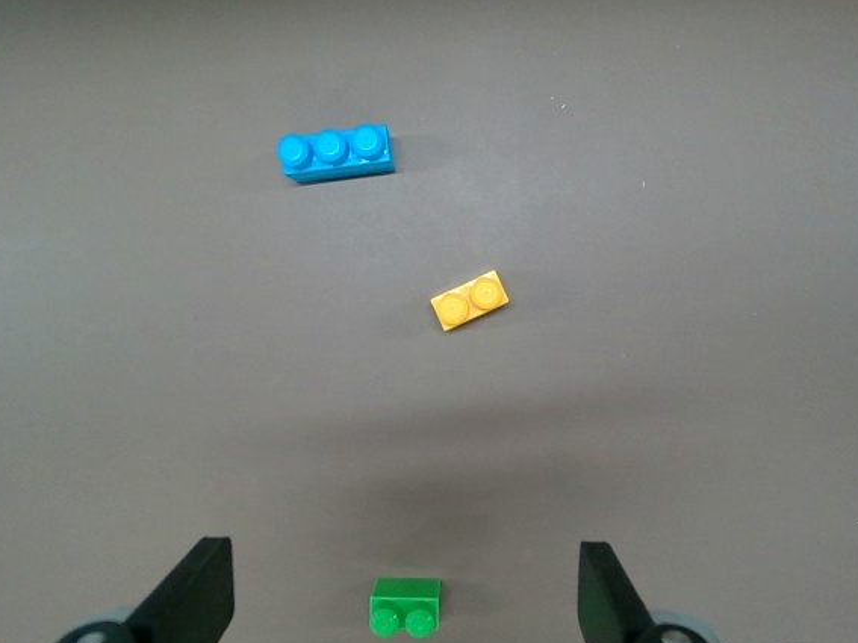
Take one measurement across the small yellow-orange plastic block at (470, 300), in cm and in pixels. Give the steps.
Physical span ≈ 6.0 cm
Opposite edges: (438, 315), (501, 286)
Span in pixels = √((501 - 438)² + (315 - 286)²) = 69 px
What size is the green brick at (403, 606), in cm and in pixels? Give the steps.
Physical span ≈ 6.2 cm
Opposite edges: (369, 606), (439, 608)
Span in pixels = √((439 - 369)² + (608 - 606)²) = 70 px
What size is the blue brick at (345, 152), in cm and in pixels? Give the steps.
Physical span ≈ 9.5 cm
Opposite edges: (280, 161), (391, 146)
Span in pixels = √((391 - 280)² + (161 - 146)²) = 112 px
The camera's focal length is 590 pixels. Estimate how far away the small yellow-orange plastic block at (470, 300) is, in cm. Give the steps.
Distance from the camera = focal length × physical span / span in pixels = 590 × 6.0 / 69 = 51.3 cm
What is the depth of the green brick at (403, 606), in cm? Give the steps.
Distance from the camera = focal length × physical span / span in pixels = 590 × 6.2 / 70 = 52.3 cm
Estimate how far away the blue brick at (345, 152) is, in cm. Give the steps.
Distance from the camera = focal length × physical span / span in pixels = 590 × 9.5 / 112 = 50.0 cm
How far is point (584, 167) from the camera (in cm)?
53.5
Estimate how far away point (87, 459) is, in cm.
56.8
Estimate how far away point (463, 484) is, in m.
0.56
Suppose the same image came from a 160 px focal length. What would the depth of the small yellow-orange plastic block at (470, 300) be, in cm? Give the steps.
Distance from the camera = focal length × physical span / span in pixels = 160 × 6.0 / 69 = 13.9 cm
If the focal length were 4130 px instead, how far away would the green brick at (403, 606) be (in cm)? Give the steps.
Distance from the camera = focal length × physical span / span in pixels = 4130 × 6.2 / 70 = 365.8 cm
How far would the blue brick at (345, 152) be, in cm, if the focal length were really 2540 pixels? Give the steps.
Distance from the camera = focal length × physical span / span in pixels = 2540 × 9.5 / 112 = 215.4 cm
